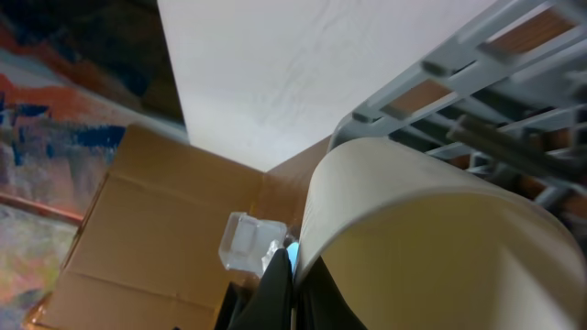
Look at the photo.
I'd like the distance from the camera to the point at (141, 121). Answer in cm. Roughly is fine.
125
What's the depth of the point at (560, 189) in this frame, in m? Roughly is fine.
0.17
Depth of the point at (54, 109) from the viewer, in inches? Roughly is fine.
46
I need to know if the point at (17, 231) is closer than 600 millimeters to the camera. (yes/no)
no
